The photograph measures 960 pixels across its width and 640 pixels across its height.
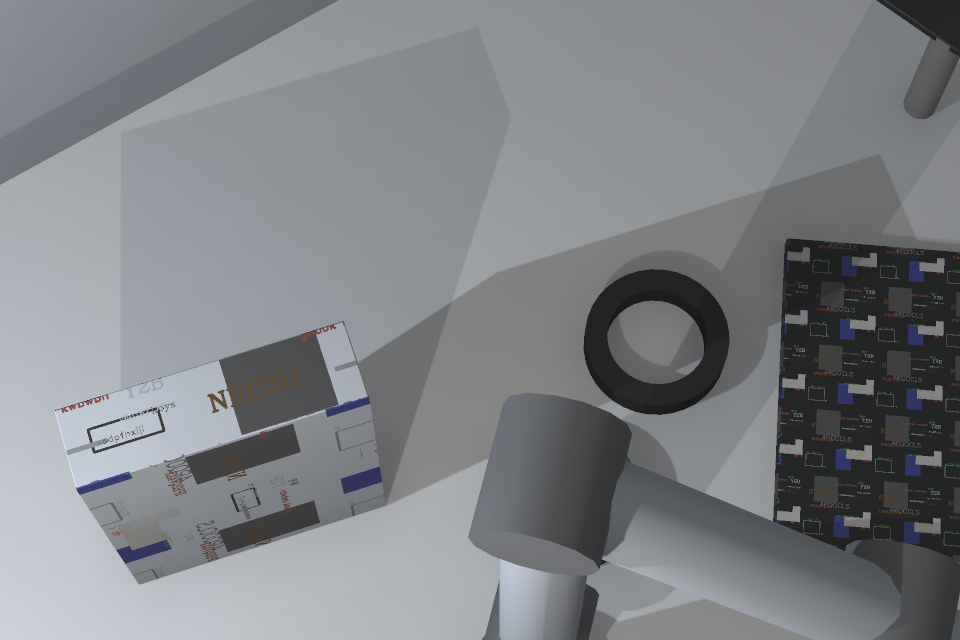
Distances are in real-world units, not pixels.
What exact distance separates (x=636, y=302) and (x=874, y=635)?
54.5 cm

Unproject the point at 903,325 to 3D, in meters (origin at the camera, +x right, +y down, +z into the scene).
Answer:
(0.325, 0.004, 1.645)

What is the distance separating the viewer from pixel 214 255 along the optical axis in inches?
66.11

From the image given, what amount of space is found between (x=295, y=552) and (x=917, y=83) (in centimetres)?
60.3

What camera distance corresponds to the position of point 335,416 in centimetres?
137.3

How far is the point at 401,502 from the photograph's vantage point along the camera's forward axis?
5.287 feet

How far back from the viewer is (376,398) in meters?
1.639

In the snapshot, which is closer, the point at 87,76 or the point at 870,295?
the point at 870,295

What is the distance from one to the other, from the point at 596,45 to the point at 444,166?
0.163 metres

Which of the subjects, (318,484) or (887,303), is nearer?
(318,484)

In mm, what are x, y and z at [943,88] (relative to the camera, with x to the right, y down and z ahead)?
(362, -181, 1674)

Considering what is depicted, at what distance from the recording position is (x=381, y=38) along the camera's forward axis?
1.744 meters

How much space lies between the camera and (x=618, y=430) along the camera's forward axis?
41.66 inches

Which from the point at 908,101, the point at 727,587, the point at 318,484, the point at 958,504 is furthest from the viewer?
the point at 908,101

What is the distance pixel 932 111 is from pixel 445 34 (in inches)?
15.59

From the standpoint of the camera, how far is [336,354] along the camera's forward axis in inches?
53.91

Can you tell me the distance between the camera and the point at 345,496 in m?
1.551
